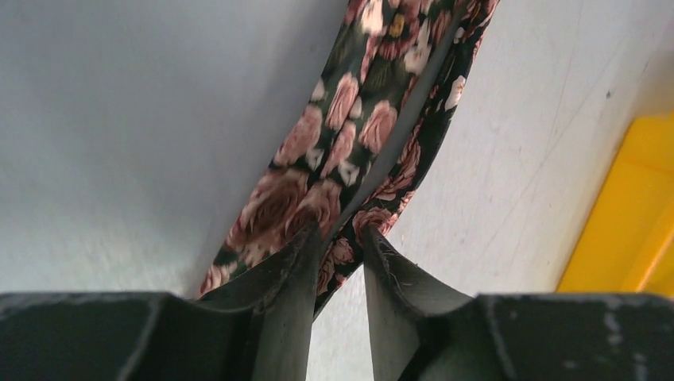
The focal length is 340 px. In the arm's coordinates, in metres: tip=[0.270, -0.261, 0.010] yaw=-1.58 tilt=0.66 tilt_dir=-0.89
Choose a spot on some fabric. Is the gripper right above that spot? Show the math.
Fabric: pixel (392, 32)
Going straight down, the gripper lands at: (326, 224)
Error right in the picture: about 0.028 m
Error up in the picture: about 0.078 m
Picture right, in the arm's axes = (cos(yaw), sin(yaw)) = (cos(-1.58), sin(-1.58)) = (-0.009, -1.000)
Picture up, in the arm's axes = (-sin(yaw), cos(yaw)) = (1.000, -0.009)
Move = error right * picture right + error up * picture up = 0.028 * (-0.009, -1.000) + 0.078 * (1.000, -0.009) = (0.078, -0.029) m
Target = tip + move = (0.270, -0.261) + (0.078, -0.029) = (0.348, -0.290) m
Length of the move = sqrt(0.078^2 + (-0.029)^2) = 0.083 m
Lined up (within 0.02 m)? 0.083 >= 0.02, so no
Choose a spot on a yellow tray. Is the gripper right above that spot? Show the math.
Yellow tray: pixel (621, 261)
Going straight down, the gripper lands at: (326, 224)
Error right in the picture: about 0.284 m
Error up in the picture: about -0.114 m
Picture right, in the arm's axes = (cos(yaw), sin(yaw)) = (cos(-1.58), sin(-1.58)) = (-0.009, -1.000)
Picture up, in the arm's axes = (-sin(yaw), cos(yaw)) = (1.000, -0.009)
Move = error right * picture right + error up * picture up = 0.284 * (-0.009, -1.000) + (-0.114) * (1.000, -0.009) = (-0.117, -0.283) m
Target = tip + move = (0.270, -0.261) + (-0.117, -0.283) = (0.153, -0.544) m
Length of the move = sqrt((-0.117)^2 + (-0.283)^2) = 0.306 m
Lined up (within 0.02 m)? 0.306 >= 0.02, so no
